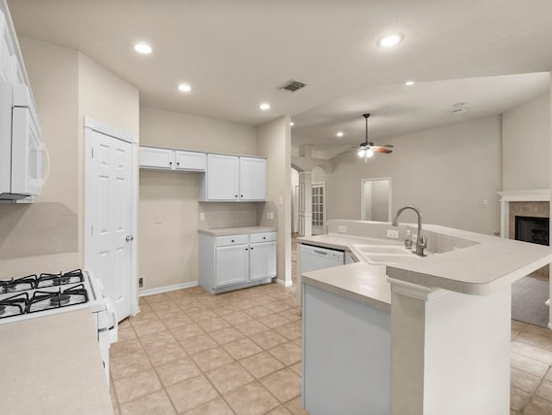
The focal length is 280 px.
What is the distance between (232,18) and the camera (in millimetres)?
1996

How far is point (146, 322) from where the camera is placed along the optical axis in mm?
2963

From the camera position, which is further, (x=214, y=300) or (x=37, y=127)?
(x=214, y=300)

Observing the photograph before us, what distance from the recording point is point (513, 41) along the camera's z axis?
2.38 meters

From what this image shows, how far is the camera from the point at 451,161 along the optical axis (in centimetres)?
597

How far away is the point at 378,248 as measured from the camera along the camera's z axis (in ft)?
8.79

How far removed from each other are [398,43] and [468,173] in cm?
445

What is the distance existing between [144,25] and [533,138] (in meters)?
5.76

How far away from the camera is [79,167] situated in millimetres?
2377

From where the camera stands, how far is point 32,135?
3.90 ft

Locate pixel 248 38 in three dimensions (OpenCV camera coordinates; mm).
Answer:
(-221, -1347, 2243)

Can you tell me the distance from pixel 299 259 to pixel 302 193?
16.6 feet

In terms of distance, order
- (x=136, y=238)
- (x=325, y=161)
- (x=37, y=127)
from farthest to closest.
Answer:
1. (x=325, y=161)
2. (x=136, y=238)
3. (x=37, y=127)

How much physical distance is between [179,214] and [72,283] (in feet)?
8.92

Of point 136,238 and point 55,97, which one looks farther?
point 136,238

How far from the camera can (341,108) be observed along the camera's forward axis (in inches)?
184

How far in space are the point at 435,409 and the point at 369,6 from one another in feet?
7.30

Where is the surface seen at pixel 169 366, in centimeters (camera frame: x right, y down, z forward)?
(-84, 125, 217)

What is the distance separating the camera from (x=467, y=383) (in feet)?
4.04

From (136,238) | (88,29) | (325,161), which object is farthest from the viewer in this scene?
(325,161)

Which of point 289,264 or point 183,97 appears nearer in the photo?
point 183,97

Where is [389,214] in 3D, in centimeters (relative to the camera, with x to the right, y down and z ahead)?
(272, 17, 692)

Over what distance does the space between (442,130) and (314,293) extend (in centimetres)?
594
